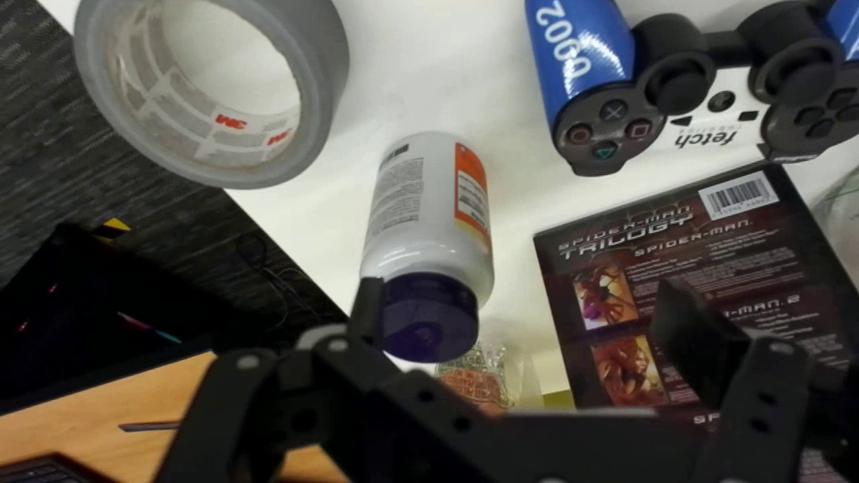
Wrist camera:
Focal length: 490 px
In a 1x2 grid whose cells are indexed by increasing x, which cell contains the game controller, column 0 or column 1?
column 1
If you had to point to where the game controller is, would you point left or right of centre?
right
